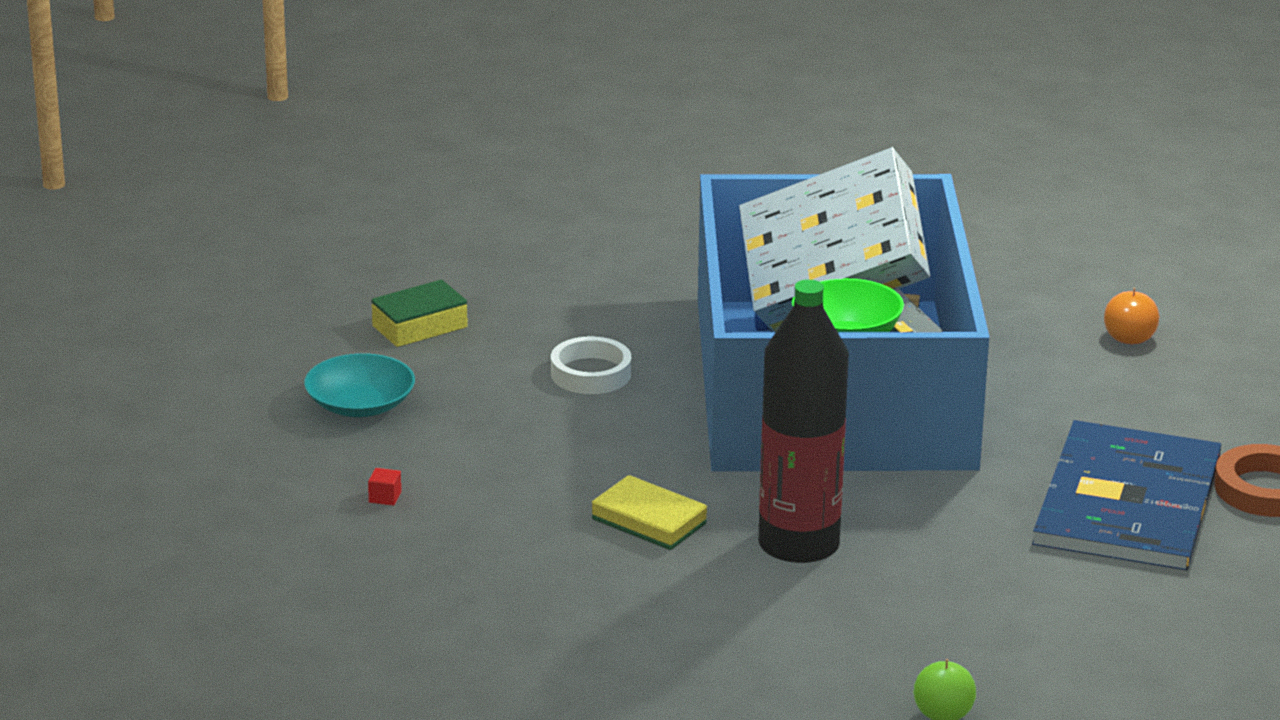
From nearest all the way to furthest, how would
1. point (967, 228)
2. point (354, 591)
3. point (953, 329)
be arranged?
point (354, 591) → point (953, 329) → point (967, 228)

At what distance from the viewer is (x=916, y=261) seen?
12.282 feet

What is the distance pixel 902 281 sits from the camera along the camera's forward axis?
3.774 m

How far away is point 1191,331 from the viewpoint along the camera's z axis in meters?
3.961

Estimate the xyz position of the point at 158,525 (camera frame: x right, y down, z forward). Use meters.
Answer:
(-0.520, 0.179, 3.561)

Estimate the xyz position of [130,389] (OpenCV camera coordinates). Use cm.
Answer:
(-59.0, 3.4, 381.5)

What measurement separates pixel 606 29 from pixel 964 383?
1272 mm

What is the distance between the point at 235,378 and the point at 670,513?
23.62 inches

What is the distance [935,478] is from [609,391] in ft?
1.338

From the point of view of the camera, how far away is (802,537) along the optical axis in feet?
11.462

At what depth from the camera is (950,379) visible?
3.619 m

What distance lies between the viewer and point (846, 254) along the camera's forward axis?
12.374ft

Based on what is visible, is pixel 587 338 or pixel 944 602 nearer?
pixel 944 602

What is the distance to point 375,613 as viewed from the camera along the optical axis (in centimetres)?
341.8

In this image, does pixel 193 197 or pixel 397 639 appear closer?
pixel 397 639

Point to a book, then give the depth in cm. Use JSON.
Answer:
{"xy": [1128, 495], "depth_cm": 360.1}

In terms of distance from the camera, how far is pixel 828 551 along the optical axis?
3.516m

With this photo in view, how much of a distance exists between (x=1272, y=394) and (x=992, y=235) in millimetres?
490
